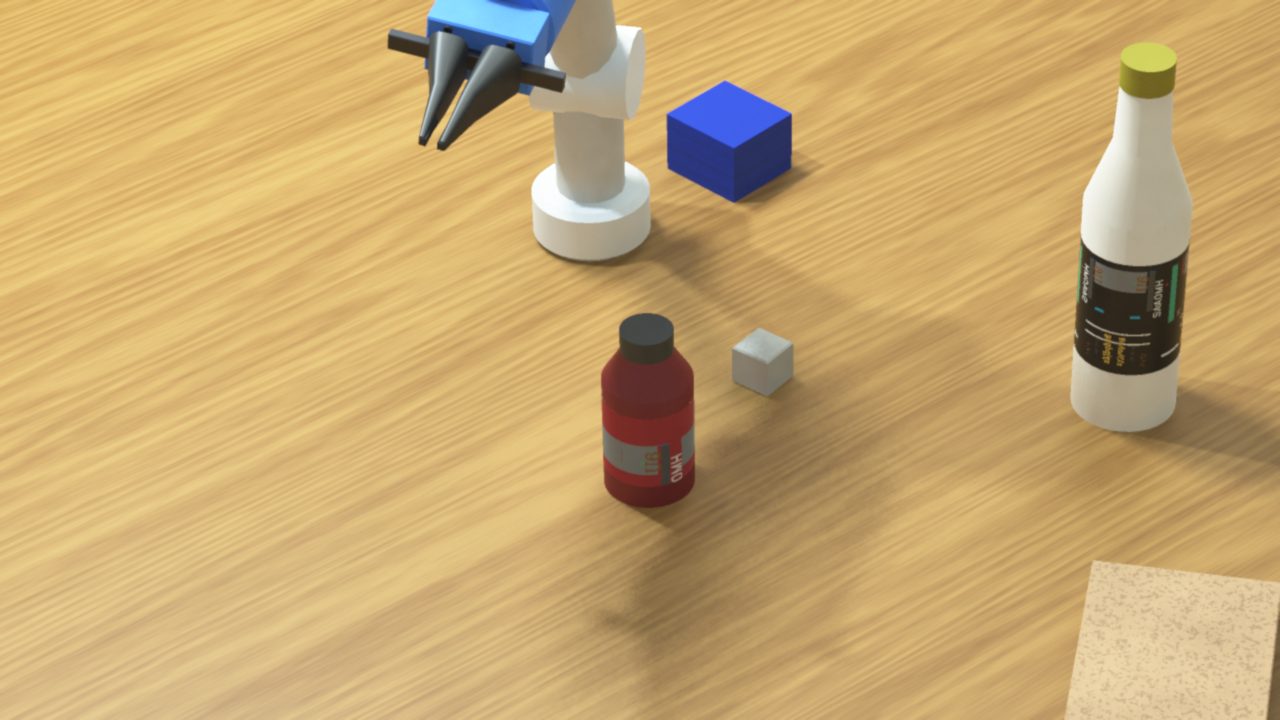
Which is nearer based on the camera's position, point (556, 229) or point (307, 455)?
point (307, 455)

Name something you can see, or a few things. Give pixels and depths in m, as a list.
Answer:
- block (762, 361): 2.123 m

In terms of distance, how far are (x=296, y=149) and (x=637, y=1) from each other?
279 mm

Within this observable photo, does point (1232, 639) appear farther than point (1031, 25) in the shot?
No

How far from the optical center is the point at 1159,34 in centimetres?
244.7

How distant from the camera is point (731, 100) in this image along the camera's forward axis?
231.6 centimetres

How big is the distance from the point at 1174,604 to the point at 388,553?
0.427 meters

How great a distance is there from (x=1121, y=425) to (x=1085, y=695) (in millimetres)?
251

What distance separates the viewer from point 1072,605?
1.983 m

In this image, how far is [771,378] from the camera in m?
2.131

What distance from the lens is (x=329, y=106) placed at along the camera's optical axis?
2394mm

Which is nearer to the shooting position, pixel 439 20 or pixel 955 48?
pixel 439 20

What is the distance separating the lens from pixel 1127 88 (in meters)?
1.991

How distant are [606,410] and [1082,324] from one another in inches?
10.84

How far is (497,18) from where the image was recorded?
6.263 feet

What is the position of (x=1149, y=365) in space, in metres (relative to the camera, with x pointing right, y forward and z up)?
(0.286, 2.078, -0.003)

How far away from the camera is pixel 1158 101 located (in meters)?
1.991

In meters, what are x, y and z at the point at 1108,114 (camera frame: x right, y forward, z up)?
(0.300, 2.370, 0.157)
